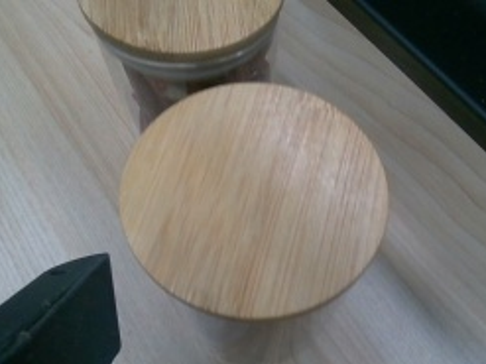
Query: gripper aperture needed for the round wooden lid at <254, 199>?
Result: 65 millimetres.
